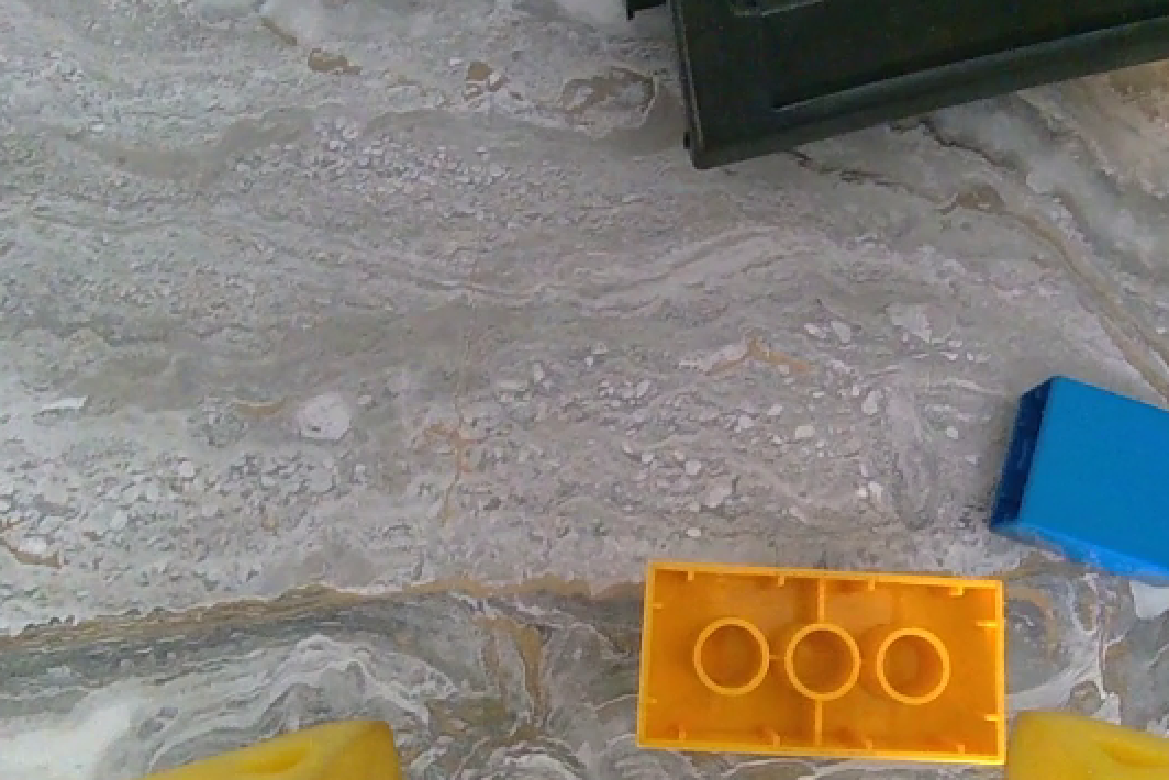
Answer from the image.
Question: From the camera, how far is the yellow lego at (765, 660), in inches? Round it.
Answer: 6

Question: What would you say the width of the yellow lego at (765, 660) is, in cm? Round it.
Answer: 3

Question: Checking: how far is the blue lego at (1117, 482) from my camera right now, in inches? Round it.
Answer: 7

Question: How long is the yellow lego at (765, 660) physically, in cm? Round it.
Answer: 6

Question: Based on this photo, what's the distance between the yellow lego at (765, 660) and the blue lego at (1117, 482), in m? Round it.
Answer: 0.08

